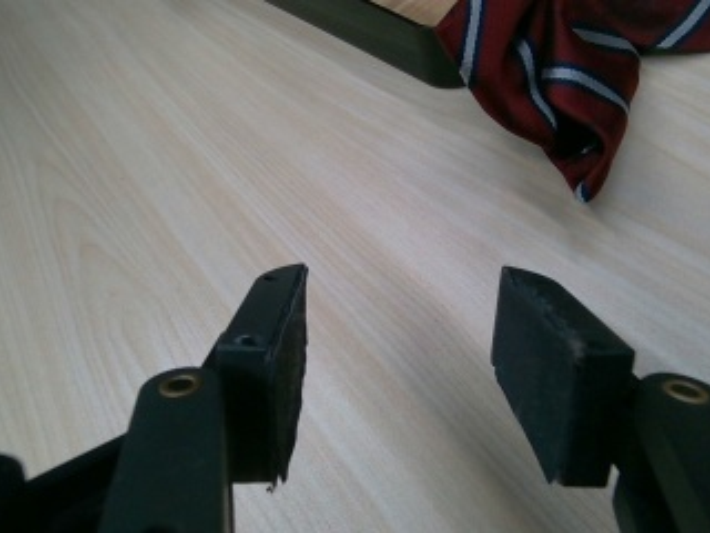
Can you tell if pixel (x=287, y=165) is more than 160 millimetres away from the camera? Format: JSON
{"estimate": true}
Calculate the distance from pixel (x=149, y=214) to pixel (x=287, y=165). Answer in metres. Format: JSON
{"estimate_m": 0.068}
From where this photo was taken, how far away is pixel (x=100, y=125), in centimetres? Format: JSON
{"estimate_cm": 26.5}
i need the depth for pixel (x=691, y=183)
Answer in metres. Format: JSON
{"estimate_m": 0.153}
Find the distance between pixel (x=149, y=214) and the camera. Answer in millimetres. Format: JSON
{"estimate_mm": 219}
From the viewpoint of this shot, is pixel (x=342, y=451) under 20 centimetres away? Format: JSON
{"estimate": true}
